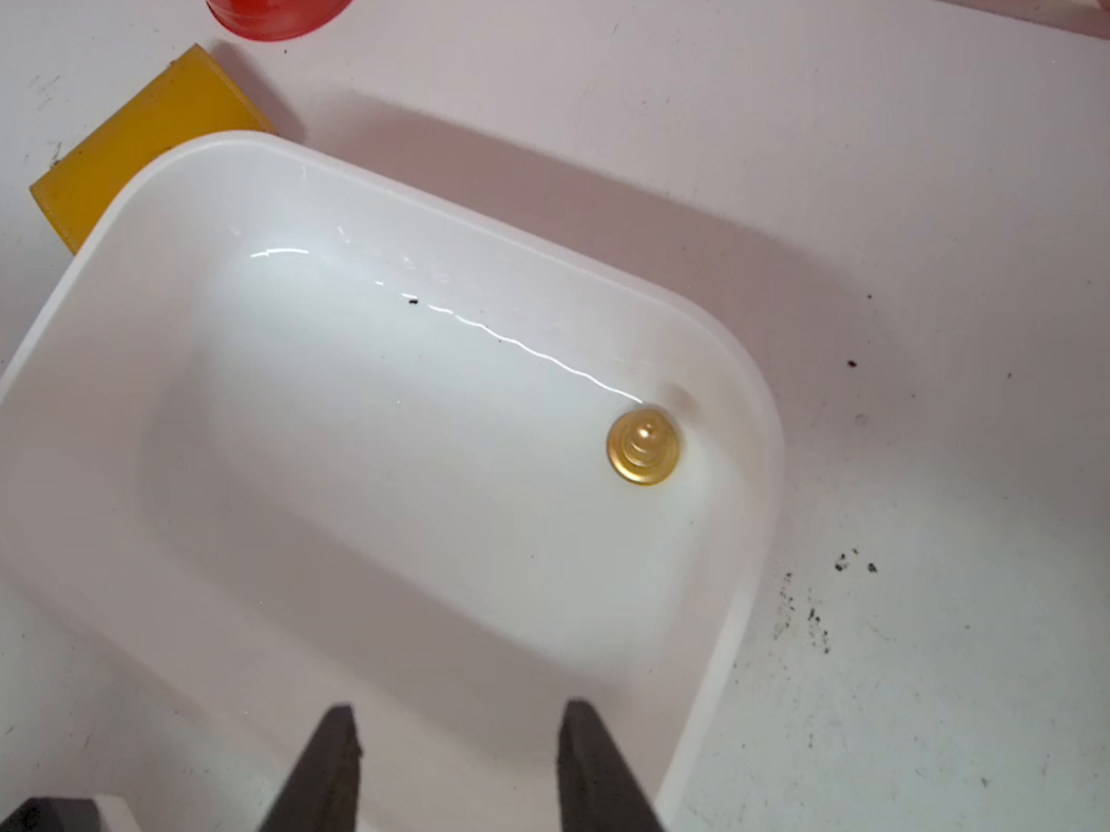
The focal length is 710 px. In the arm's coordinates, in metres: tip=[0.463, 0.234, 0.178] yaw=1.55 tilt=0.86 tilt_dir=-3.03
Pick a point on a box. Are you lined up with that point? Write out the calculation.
Box: pixel (76, 419)
Spot straight below the gripper: (537, 680)
Gap right in the image ≈ -0.180 m
Gap up in the image ≈ 0.089 m
Image right, in the arm's axes = (cos(yaw), sin(yaw)) = (cos(1.55), sin(1.55)) = (0.021, 1.000)
Image up, in the arm's axes = (-sin(yaw), cos(yaw)) = (-1.000, 0.021)
Move = gap right × image right + gap up × image up = -0.180 × (0.021, 1.000) + 0.089 × (-1.000, 0.021) = (-0.093, -0.178) m
New position = tip + move = (0.463, 0.234) + (-0.093, -0.178) = (0.370, 0.056) m
Length of the move = √((-0.093)² + (-0.178)²) = 0.201 m
Lined up (within 0.02 m)? 0.201 ≥ 0.02, so no
